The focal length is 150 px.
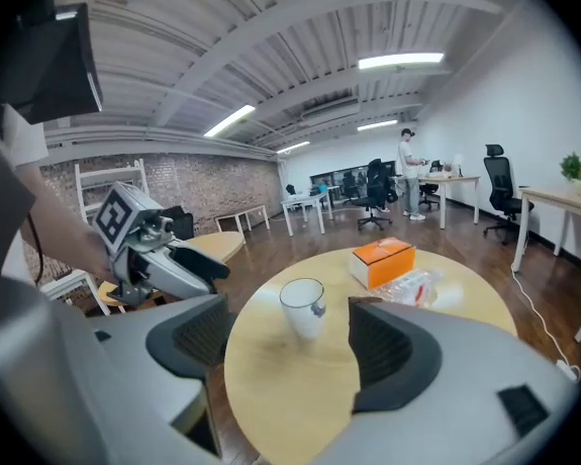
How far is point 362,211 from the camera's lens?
12.926ft

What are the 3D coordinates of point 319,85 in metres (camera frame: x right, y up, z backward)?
(0.560, 2.695, -2.072)

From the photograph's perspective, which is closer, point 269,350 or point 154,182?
point 269,350

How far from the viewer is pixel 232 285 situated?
181.9 cm

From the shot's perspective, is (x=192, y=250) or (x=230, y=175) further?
(x=230, y=175)

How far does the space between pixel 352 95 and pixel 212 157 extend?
3.905 meters

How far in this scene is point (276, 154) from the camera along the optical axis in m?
5.702

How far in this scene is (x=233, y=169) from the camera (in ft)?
13.856

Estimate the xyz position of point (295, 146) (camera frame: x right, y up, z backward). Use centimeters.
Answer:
(18.5, 298.3, -478.5)

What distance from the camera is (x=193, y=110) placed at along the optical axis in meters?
2.125

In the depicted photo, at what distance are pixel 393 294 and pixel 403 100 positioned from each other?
5103 millimetres

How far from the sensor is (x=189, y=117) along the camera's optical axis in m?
2.286

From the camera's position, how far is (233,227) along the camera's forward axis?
13.718 ft

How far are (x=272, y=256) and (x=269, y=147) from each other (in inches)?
184.74

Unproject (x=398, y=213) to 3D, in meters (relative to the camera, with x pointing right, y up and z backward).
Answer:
(2.451, 0.395, -3.024)

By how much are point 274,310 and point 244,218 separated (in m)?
4.476

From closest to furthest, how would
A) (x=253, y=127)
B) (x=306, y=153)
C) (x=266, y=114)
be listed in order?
(x=266, y=114)
(x=253, y=127)
(x=306, y=153)

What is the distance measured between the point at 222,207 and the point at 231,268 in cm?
211.9

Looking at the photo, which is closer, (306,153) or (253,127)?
(253,127)

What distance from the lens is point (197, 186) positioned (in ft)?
10.270

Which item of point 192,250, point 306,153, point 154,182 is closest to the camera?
point 192,250

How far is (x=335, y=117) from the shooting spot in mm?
3341

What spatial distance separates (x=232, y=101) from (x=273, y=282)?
344.9 centimetres
